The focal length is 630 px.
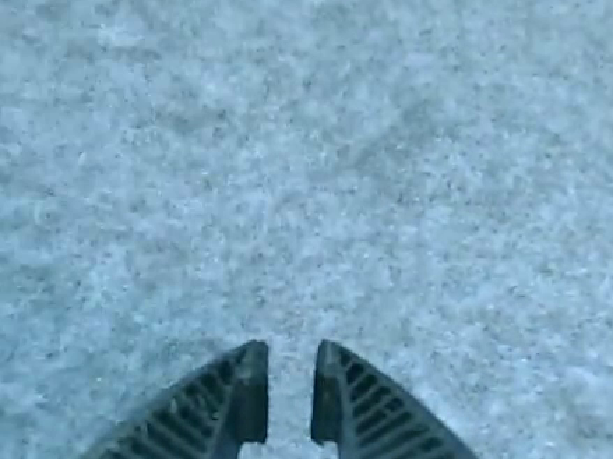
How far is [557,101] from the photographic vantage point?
18.8cm

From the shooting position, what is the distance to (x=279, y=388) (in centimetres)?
15.6

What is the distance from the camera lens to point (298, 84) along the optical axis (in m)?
0.18

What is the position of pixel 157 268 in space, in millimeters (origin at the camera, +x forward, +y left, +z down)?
(163, 39, 10)

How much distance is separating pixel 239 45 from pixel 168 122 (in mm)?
32

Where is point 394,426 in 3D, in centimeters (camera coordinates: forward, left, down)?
(10.2, -1.4, 3.2)

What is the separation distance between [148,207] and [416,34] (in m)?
0.10

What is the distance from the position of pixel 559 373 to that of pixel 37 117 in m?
0.15

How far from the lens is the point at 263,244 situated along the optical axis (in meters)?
0.17

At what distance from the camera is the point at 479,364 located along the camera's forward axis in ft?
0.53

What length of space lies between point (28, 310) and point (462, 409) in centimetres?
11.1

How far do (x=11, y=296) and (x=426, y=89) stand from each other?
0.13 metres

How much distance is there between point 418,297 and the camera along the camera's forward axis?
166 millimetres

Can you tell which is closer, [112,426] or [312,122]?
[112,426]

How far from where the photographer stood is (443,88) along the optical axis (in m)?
0.19

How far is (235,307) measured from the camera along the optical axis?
6.35 inches

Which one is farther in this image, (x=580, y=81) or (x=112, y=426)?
(x=580, y=81)

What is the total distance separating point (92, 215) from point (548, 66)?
139mm

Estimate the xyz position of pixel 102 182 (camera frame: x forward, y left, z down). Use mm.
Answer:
(168, 54, -13)

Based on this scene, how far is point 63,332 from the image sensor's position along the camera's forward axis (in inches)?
6.14
